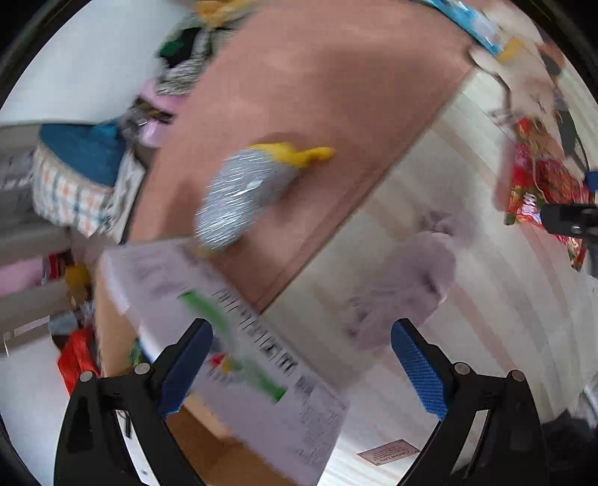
The point at (469, 208) appears at a camera distance of 11.2 centimeters.
The point at (289, 210) appears at a camera distance of 15.9 centimeters.
The point at (277, 421) appears at a camera distance of 13.3 centimeters.
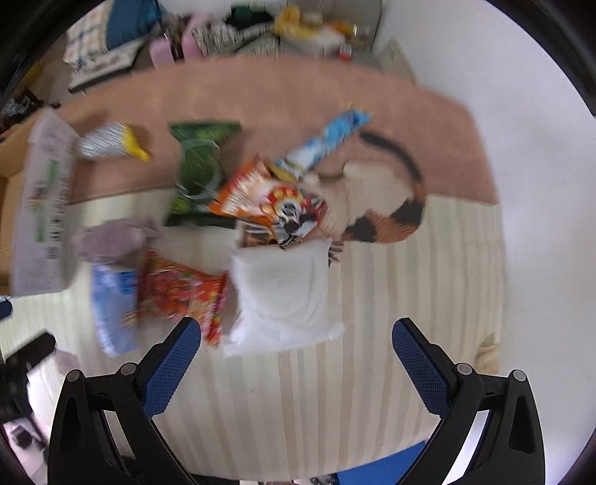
The point at (454, 194) appears at a camera distance of 32.6 centimeters.
The point at (306, 262) appears at a camera distance of 25.5 centimeters.
The point at (401, 235) appears at a camera distance of 30.5 centimeters.
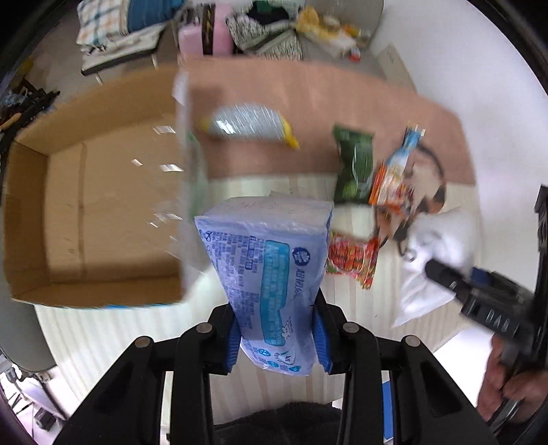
The point at (419, 141) appears at a camera distance of 39.7 centimeters.
The point at (290, 191) appears at a camera distance of 33.2 centimeters.
The point at (192, 301) appears at a camera distance of 29.5 centimeters.
